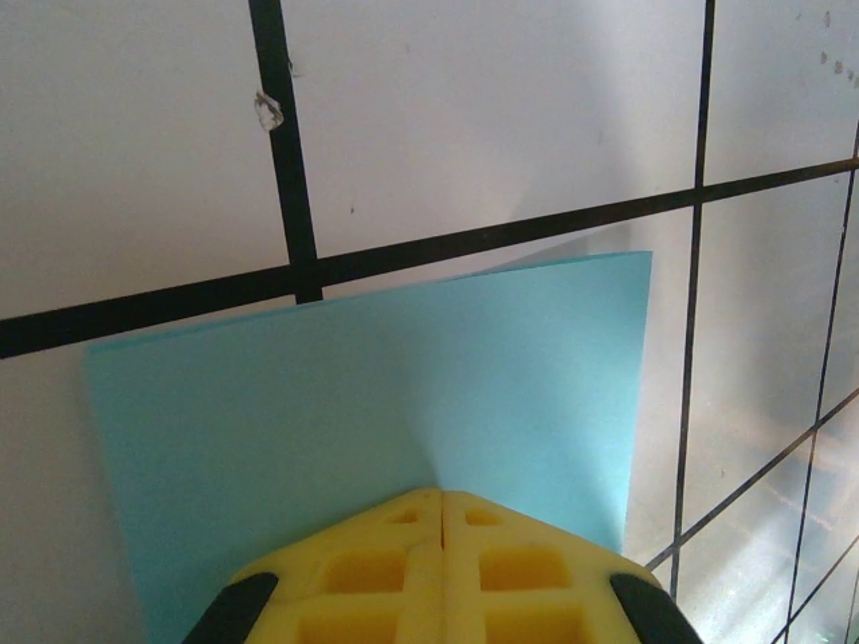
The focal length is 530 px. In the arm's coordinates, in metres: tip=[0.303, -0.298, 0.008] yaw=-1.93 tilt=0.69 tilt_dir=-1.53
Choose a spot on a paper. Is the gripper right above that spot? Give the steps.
Paper: pixel (255, 430)
Going straight down, the gripper lands at: (433, 517)
Gap right in the image ≈ -0.030 m
Gap up in the image ≈ 0.024 m
Image right, in the arm's axes = (cos(yaw), sin(yaw)) = (cos(-1.93), sin(-1.93)) = (-0.352, -0.936)
Image up, in the arm's axes = (-sin(yaw), cos(yaw)) = (0.936, -0.352)
Move = gap right * image right + gap up * image up = -0.030 * (-0.352, -0.936) + 0.024 * (0.936, -0.352) = (0.033, 0.020) m
Goal = tip + move = (0.303, -0.298) + (0.033, 0.020) = (0.336, -0.278) m
Length of the move = sqrt(0.033^2 + 0.020^2) = 0.039 m
Lined up (within 0.02 m)? 0.039 >= 0.02, so no
